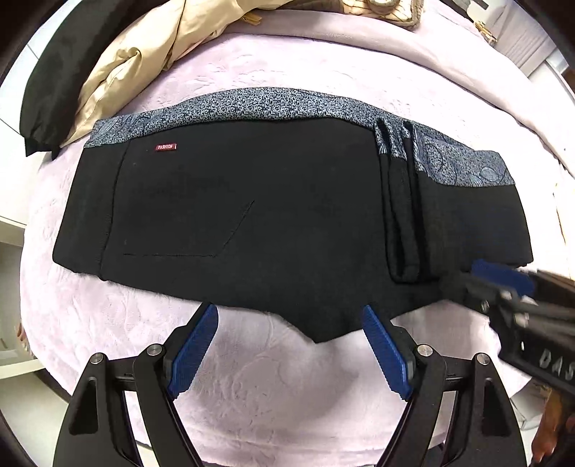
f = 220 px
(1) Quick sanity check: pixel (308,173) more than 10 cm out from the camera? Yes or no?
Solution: yes
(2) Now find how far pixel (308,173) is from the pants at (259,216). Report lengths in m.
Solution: Close to 0.054 m.
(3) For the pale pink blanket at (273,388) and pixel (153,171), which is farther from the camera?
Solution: Pixel (153,171) is farther.
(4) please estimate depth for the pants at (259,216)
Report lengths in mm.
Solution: I'd say 172 mm.
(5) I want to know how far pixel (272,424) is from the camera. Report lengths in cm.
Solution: 13.4 cm, roughly.
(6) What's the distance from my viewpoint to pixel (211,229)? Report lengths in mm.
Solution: About 170 mm from the camera.
